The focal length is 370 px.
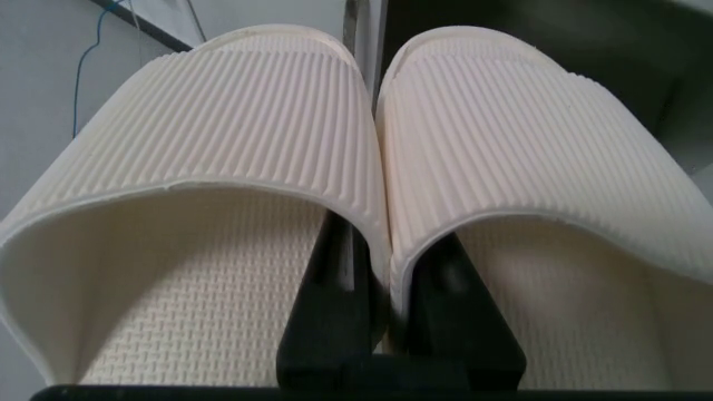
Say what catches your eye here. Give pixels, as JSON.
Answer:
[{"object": "cream slippers", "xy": [212, 145]}]

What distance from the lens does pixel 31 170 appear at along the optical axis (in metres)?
1.080

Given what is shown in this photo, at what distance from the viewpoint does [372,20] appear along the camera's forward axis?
1.676 feet
